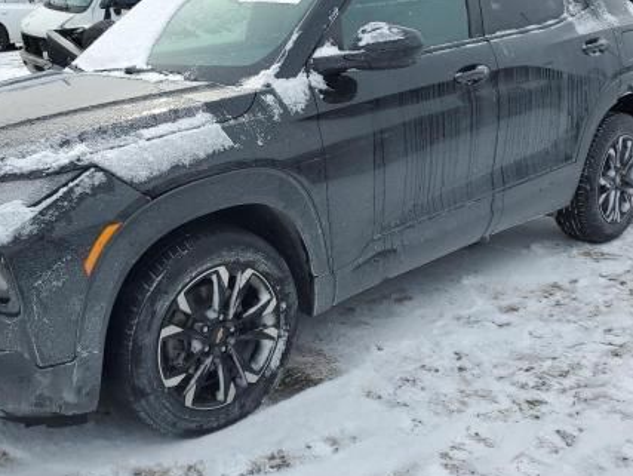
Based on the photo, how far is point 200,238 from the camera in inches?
97.8

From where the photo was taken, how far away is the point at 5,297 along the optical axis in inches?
82.9

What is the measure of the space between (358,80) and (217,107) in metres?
0.63

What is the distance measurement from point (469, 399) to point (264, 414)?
0.81 metres

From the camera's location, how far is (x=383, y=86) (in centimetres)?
295

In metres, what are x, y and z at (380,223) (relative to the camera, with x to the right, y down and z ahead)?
(0.26, -0.06, 3.04)

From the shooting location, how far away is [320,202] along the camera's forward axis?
9.12 feet

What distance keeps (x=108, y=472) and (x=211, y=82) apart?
1484 mm

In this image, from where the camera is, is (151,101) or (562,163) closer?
(151,101)

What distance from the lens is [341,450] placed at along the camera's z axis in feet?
8.69

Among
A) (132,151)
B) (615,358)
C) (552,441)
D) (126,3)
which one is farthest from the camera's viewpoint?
(126,3)

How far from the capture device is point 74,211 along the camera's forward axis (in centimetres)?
210

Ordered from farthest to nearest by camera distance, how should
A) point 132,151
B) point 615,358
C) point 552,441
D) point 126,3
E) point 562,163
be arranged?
point 126,3 > point 562,163 > point 615,358 > point 552,441 > point 132,151

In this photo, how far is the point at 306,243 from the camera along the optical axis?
2783 mm

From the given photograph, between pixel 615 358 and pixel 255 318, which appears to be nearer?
pixel 255 318

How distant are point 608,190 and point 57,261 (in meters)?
3.35

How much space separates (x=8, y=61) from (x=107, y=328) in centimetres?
1434

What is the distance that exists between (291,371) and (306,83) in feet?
4.08

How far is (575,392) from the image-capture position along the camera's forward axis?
118 inches

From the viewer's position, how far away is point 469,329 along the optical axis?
3.49 meters

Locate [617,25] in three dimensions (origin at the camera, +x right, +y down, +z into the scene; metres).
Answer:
(1.68, -1.19, 4.17)

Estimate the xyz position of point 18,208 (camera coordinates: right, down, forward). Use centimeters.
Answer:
(-87, -9, 206)

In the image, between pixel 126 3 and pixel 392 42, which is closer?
pixel 392 42
